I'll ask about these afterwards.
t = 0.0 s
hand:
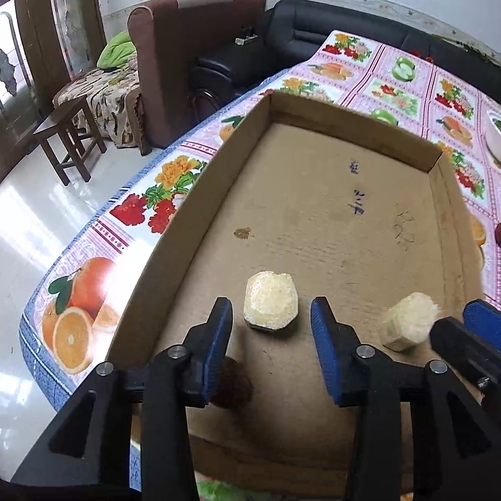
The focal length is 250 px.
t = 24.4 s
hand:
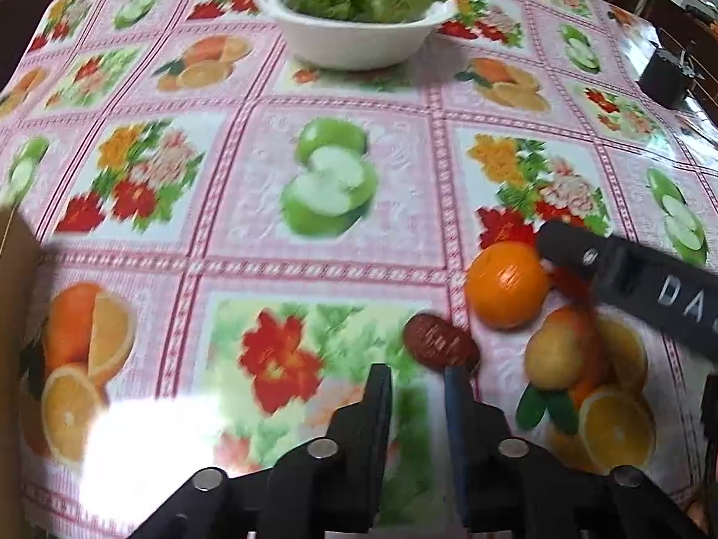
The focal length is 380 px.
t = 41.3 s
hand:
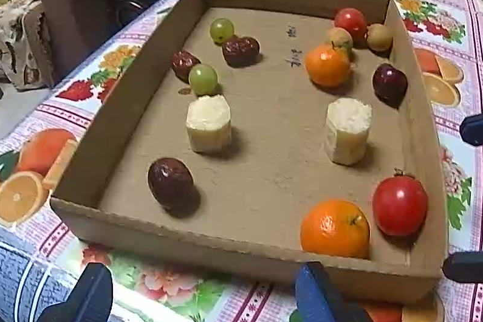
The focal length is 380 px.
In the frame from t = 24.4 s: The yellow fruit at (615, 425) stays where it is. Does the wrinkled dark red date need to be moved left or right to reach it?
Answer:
right
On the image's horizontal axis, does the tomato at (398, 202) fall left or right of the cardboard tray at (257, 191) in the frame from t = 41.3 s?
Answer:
right
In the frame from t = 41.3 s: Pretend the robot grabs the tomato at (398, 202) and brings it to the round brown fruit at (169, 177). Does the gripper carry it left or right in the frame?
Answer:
left
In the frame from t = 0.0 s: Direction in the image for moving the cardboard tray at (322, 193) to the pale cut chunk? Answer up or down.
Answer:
down
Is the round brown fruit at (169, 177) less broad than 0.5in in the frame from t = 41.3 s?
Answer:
no
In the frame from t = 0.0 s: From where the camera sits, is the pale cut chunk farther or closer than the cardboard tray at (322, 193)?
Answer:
closer
